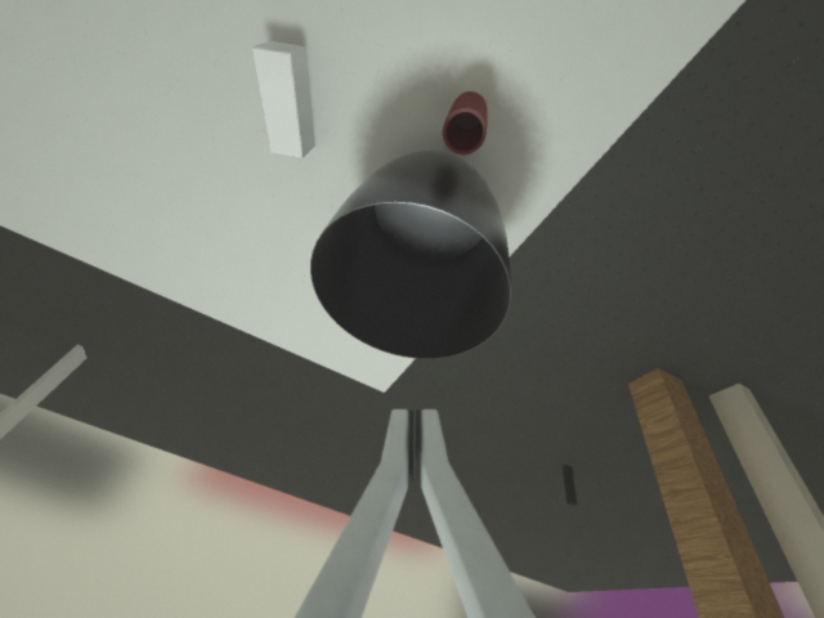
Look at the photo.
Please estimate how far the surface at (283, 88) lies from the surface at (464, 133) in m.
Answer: 0.20 m
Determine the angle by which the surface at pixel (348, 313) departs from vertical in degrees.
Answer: 1°
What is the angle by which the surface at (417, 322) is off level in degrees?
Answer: 87°
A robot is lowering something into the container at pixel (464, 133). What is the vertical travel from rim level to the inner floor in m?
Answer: 0.06 m
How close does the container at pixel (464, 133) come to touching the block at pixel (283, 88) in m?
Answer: 0.17 m
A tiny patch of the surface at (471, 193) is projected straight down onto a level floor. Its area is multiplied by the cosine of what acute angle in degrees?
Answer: 87°
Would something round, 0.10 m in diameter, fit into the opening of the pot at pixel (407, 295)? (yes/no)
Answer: yes
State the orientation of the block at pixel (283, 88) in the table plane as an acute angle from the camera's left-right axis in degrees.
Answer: 84°
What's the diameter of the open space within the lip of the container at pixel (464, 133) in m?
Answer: 0.04 m
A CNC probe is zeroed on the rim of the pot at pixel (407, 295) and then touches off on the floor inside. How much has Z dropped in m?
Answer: 0.18 m
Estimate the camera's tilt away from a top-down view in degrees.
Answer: 45°
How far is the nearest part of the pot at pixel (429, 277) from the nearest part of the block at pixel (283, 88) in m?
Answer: 0.08 m
